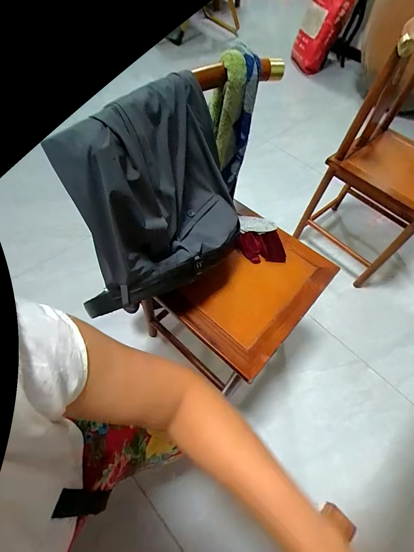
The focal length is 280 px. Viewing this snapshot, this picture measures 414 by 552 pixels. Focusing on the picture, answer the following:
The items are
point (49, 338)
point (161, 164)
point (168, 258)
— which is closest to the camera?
point (49, 338)

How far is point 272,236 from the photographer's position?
733 millimetres

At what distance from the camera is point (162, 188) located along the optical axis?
42.9 centimetres

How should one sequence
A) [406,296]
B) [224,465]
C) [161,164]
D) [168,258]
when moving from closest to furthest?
[224,465]
[161,164]
[168,258]
[406,296]

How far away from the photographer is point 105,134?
0.338m

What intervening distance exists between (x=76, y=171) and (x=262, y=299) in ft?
1.486

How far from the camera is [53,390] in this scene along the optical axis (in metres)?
0.243

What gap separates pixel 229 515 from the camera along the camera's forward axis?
28.99 inches

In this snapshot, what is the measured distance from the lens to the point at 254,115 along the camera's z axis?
1.648 meters

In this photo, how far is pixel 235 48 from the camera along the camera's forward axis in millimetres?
440

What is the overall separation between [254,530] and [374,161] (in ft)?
4.060

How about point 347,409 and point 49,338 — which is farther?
point 347,409

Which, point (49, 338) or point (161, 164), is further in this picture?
point (161, 164)

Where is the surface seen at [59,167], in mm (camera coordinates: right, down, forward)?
(-175, -129, 333)

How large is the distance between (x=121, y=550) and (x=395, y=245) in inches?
48.43

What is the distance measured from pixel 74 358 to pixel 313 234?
1.269m

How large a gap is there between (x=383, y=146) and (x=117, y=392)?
130.6 cm

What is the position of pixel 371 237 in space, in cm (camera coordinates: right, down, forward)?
(84.5, -19.7, 144.4)

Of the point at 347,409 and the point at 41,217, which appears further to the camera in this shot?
the point at 347,409

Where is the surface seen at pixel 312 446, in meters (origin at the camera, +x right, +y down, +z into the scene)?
(0.315, 0.508, 0.836)

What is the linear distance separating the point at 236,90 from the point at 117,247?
1.204 feet

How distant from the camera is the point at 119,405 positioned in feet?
1.035

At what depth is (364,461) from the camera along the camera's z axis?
827 mm
